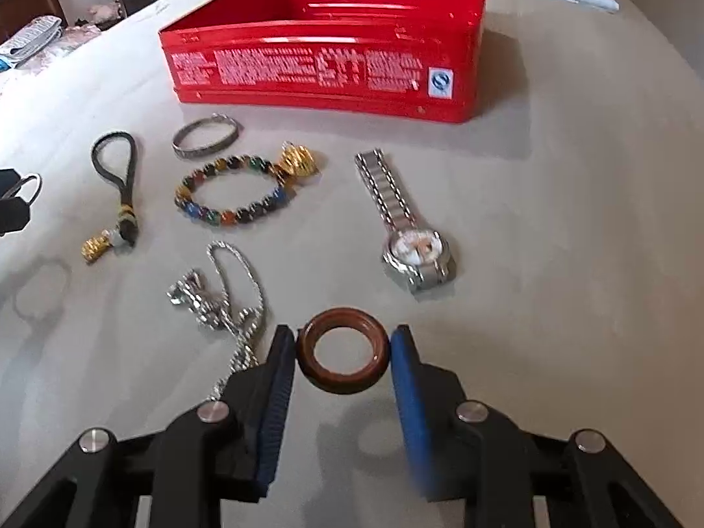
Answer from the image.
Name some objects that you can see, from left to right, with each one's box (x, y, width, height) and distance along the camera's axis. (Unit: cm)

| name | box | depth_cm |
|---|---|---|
| black cord keychain | [82, 131, 56, 133] | 19.8 |
| silver chain necklace | [167, 242, 98, 158] | 16.9 |
| colorful beaded bracelet | [175, 144, 142, 83] | 22.4 |
| silver wristwatch | [355, 149, 99, 144] | 17.5 |

